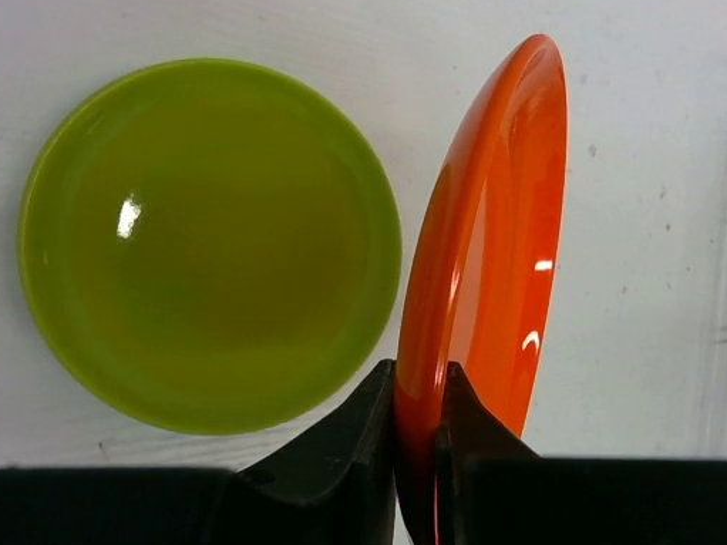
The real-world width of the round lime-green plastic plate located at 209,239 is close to 14.9 centimeters.
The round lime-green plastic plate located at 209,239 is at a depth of 22.3 centimeters.
